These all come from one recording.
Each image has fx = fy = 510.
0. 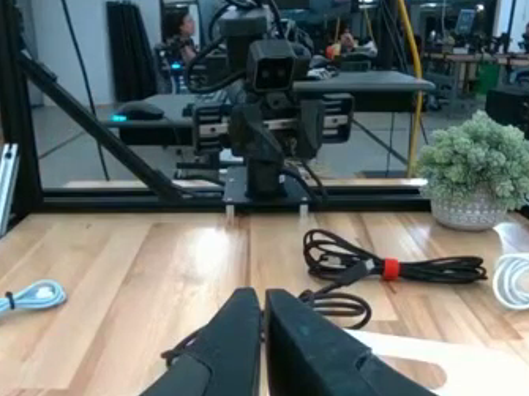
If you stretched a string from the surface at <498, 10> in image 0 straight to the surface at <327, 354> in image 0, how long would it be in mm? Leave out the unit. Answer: 5457
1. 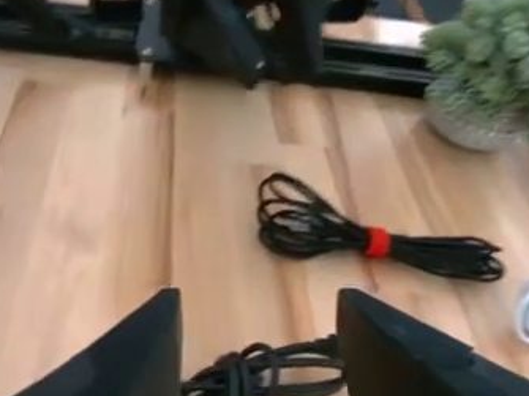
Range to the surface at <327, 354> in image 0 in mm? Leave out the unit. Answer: 74
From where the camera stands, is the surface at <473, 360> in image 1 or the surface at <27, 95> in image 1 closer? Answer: surface at <473, 360> in image 1
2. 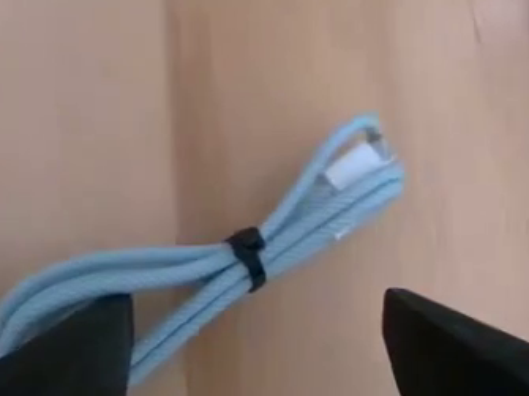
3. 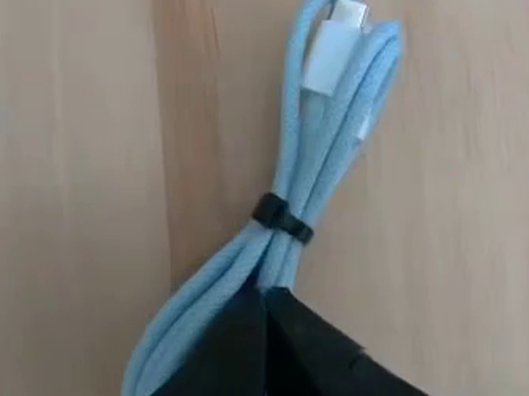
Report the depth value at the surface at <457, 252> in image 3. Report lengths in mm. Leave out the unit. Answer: 130
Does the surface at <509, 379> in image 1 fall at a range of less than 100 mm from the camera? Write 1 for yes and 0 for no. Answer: 1
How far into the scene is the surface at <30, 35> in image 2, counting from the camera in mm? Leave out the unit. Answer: 125
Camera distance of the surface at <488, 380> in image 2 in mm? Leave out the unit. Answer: 75
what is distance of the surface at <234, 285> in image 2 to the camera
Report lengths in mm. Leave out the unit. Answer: 113
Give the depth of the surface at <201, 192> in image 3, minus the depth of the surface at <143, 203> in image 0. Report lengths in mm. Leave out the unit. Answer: -654
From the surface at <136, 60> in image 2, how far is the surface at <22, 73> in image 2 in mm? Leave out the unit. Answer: 29
